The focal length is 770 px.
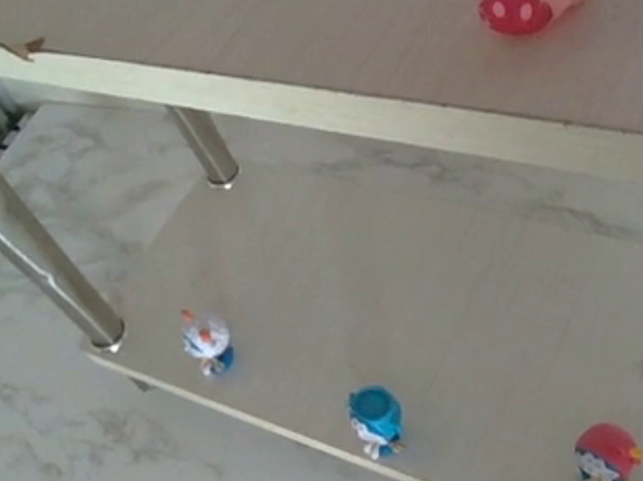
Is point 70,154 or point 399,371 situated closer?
point 399,371

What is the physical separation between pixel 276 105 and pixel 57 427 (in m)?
0.47

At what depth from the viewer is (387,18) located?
0.702 ft

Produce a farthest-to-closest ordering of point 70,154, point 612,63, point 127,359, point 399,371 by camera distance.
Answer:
point 70,154 > point 127,359 > point 399,371 > point 612,63

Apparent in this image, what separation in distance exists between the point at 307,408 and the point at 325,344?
0.05m

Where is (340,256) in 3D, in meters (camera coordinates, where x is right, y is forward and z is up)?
(0.014, 0.543, -0.012)

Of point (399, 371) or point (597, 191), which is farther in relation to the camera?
point (597, 191)

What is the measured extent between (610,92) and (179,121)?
1.454 feet

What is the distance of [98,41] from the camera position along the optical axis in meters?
0.25

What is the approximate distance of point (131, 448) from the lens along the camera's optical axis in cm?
56.7

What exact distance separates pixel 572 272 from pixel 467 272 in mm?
68

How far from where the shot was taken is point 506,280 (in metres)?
0.49

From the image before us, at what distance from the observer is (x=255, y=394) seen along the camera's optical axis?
0.49 metres

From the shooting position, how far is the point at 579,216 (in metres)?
0.59

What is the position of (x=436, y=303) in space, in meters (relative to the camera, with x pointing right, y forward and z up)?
(0.075, 0.494, -0.041)

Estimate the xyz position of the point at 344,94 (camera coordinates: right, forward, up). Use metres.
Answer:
(0.006, 0.199, 0.037)

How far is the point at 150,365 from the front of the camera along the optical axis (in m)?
0.53

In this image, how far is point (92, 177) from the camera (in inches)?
30.99

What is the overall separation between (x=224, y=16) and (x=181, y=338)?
13.18 inches

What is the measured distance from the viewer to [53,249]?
0.49 m

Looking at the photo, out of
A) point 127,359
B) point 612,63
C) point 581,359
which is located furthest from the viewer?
point 127,359

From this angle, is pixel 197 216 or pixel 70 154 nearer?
pixel 197 216

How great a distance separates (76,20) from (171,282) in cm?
33.0
